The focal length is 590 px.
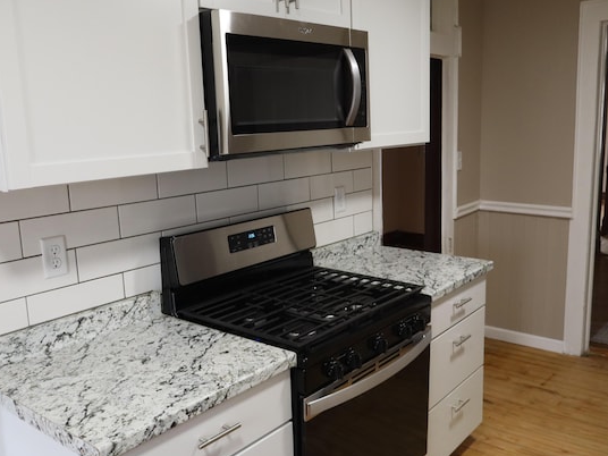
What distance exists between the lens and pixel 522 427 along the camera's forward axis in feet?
9.35

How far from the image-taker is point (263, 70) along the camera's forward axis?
1685 millimetres

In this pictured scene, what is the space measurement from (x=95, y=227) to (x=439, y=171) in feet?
7.61

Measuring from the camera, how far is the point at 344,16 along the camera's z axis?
78.2 inches

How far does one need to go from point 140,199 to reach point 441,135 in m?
2.17

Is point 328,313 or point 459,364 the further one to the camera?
point 459,364

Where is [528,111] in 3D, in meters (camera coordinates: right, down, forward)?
(1.36, -0.71, 3.58)

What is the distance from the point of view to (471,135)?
3664 millimetres

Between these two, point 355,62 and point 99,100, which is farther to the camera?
point 355,62

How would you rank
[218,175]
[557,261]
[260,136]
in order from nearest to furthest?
[260,136], [218,175], [557,261]

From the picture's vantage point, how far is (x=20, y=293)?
1.56 m

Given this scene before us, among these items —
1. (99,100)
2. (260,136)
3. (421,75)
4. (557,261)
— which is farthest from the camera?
(557,261)

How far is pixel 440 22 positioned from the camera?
334cm

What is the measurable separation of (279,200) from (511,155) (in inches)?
78.4

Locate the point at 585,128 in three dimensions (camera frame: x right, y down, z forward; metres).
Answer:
(1.62, -0.57, 3.39)

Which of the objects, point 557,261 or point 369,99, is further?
point 557,261

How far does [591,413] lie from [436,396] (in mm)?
1185

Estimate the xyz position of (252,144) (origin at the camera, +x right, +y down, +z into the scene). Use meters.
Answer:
(-0.14, -0.23, 1.64)

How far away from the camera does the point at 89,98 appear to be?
1353 millimetres

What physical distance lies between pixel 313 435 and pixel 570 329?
2546mm

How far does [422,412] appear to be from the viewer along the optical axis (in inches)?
83.9

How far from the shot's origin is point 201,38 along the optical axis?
5.13ft

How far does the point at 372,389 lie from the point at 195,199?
0.85 metres
